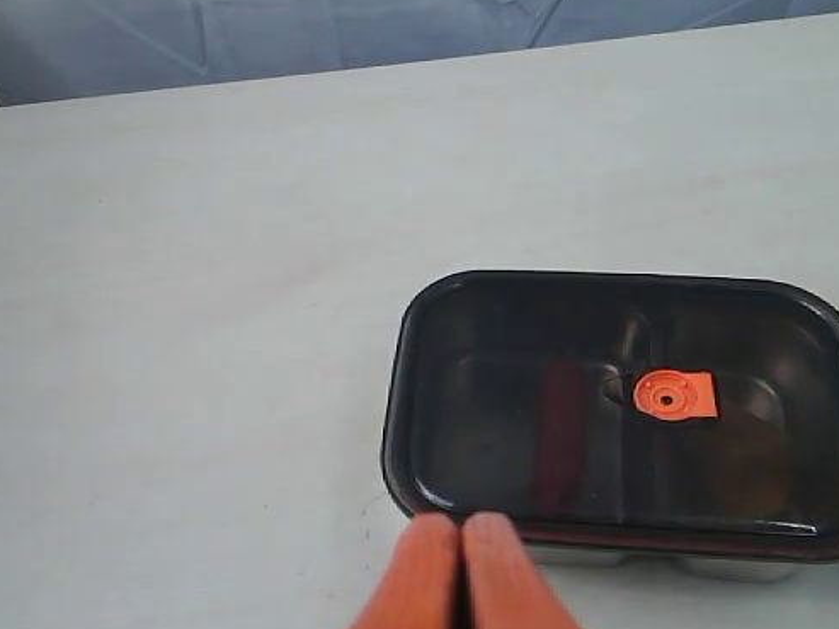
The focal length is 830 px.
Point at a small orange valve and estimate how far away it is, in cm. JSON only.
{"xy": [669, 395], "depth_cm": 40.0}
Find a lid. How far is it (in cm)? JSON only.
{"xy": [632, 412], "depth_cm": 39.7}
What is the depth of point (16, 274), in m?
0.556
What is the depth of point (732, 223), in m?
0.564
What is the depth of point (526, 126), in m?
0.627
